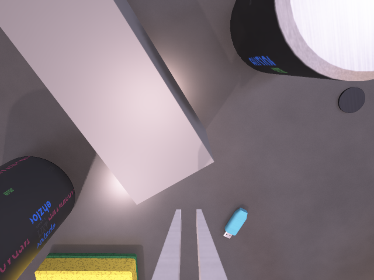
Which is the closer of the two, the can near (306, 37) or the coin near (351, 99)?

can

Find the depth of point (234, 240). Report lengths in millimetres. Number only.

251

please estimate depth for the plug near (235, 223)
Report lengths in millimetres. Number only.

235

